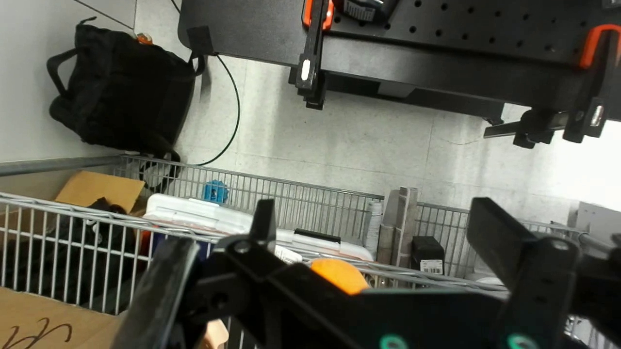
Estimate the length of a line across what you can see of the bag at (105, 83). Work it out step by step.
Actual size ≈ 41.5 cm
Endpoints: (47, 68), (188, 106)
Apparent size = √((188 − 47)² + (106 − 68)²) = 146 px
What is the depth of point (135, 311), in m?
0.086
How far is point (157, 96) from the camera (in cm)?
99.1
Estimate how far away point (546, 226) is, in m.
1.035
